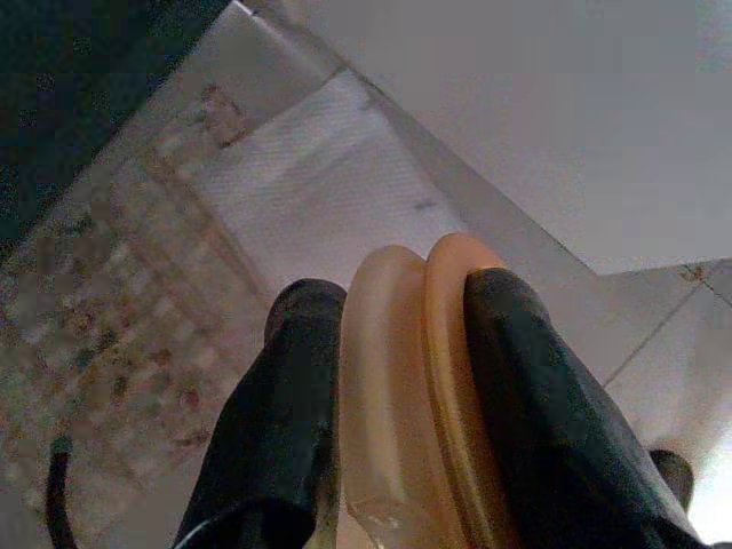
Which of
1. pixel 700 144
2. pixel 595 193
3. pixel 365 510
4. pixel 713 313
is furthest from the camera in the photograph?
pixel 713 313

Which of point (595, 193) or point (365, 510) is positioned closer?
point (365, 510)

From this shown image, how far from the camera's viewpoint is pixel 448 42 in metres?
0.42

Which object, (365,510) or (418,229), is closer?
(365,510)

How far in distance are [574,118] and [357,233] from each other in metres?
0.35

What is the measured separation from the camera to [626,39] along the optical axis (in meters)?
0.27

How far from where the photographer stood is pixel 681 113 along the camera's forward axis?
288 mm

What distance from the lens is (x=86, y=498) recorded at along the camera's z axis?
0.67 metres

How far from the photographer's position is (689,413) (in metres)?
0.61

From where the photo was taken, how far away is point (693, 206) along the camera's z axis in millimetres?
357

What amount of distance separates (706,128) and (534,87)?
0.451ft

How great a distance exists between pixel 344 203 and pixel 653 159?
0.41 metres

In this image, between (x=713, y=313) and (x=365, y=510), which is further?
(x=713, y=313)

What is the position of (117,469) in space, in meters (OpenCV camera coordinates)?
(-0.378, 0.289, 0.671)

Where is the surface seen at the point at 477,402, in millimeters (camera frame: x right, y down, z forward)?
(15, 19, 66)

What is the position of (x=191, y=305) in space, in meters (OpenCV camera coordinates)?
(-0.268, 0.048, 0.675)

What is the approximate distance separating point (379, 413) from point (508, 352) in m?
0.02

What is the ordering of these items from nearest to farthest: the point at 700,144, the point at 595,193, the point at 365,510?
the point at 365,510
the point at 700,144
the point at 595,193

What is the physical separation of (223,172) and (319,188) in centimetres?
14.7

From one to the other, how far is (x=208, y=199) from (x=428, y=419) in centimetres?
67.6

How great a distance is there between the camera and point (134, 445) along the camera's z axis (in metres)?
0.67

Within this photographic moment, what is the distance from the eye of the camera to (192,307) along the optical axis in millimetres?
675

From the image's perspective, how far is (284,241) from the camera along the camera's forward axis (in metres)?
0.67
